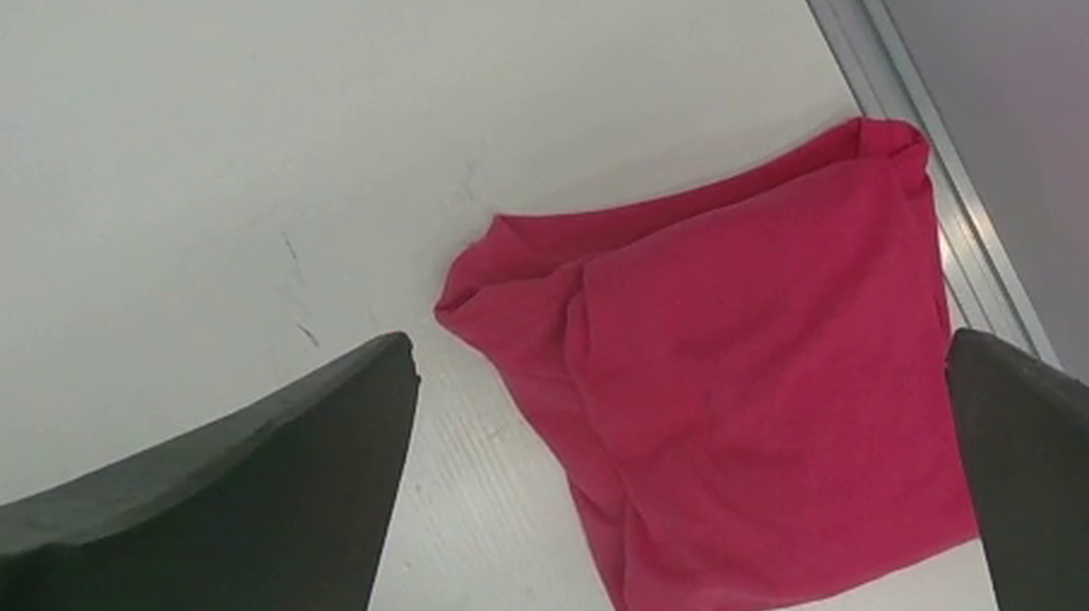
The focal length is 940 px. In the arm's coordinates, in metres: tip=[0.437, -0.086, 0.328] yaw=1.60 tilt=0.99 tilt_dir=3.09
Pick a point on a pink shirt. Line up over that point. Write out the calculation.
Pink shirt: at (746, 402)
Going straight down, the gripper lands at: (615, 350)
Error right in the image ≈ 0.058 m
Error up in the image ≈ -0.024 m
Image right, in the arm's axes = (cos(yaw), sin(yaw)) = (cos(1.60), sin(1.60)) = (-0.029, 1.000)
Image up, in the arm's axes = (-sin(yaw), cos(yaw)) = (-1.000, -0.029)
Move = error right * image right + error up * image up = 0.058 * (-0.029, 1.000) + (-0.024) * (-1.000, -0.029) = (0.022, 0.059) m
Target = tip + move = (0.437, -0.086) + (0.022, 0.059) = (0.459, -0.027) m
Length of the move = sqrt(0.022^2 + 0.059^2) = 0.063 m
Lined up already (within 0.02 m)? 0.063 >= 0.02, so no
